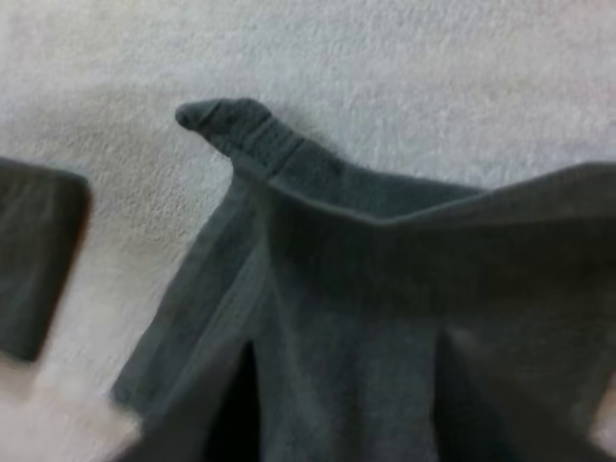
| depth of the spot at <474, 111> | 13 inches |
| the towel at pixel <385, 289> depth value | 11 inches |
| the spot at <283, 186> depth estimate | 13 inches |
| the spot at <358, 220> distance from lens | 11 inches |
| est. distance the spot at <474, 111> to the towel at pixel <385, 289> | 5 inches |
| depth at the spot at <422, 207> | 11 inches |
